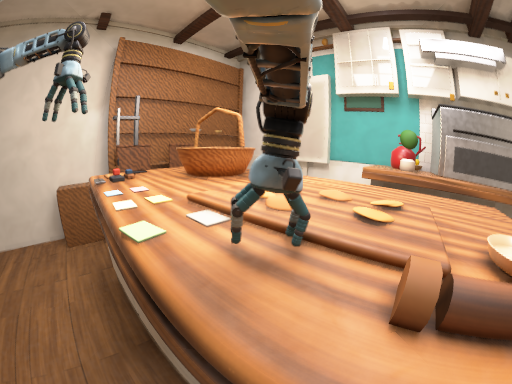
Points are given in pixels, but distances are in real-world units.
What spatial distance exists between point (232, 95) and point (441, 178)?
3.319m

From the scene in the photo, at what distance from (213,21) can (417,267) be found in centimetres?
341.9

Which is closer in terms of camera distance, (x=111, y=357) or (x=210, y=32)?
(x=111, y=357)

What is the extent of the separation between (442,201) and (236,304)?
105.3 centimetres

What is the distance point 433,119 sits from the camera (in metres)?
1.546

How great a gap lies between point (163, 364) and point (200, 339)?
104.3 cm

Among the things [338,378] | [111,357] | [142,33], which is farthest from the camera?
[142,33]

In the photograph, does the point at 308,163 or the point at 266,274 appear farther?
the point at 308,163

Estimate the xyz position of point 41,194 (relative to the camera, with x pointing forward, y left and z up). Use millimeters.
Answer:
(1573, 2677, -31)

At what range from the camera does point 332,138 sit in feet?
8.866

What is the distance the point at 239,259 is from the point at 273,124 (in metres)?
0.210

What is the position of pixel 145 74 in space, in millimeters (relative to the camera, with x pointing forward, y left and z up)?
(2175, 1479, 1573)

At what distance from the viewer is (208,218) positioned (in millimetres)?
472

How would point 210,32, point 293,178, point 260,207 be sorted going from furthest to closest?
point 210,32, point 260,207, point 293,178

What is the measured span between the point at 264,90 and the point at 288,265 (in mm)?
243

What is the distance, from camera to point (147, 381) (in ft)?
1.986

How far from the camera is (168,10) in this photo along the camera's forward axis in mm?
1819

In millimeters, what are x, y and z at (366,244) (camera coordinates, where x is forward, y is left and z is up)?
(302, -184, -87)

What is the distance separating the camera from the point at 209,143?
126.44 inches

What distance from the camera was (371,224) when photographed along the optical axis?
1.289 ft

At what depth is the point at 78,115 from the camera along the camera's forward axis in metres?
1.812

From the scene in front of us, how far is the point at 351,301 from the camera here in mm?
204

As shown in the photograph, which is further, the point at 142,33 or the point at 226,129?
the point at 226,129
